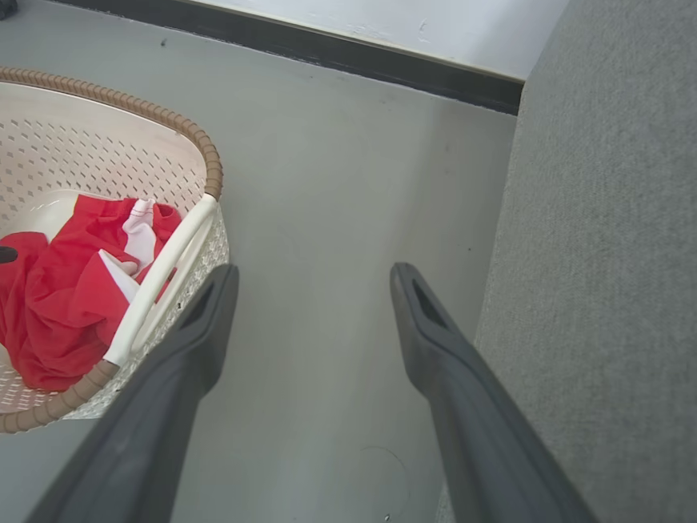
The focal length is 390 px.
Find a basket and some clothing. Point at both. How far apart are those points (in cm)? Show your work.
Basket: pixel (20, 137), depth ≈ 36.6 cm
Clothing: pixel (49, 301), depth ≈ 31.3 cm
Difference in the image plane ≈ 16.9 cm
Depth difference = 36.6 - 31.3 = 5.3 cm
Total distance = √(difference in the image plane² + depth difference²) = √(16.9² + 5.3²) = 17.7 cm
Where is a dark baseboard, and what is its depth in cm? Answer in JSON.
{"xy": [365, 59], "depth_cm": 49.5}
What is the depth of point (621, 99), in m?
0.159
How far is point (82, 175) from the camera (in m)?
0.403
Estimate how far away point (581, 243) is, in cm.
15.3
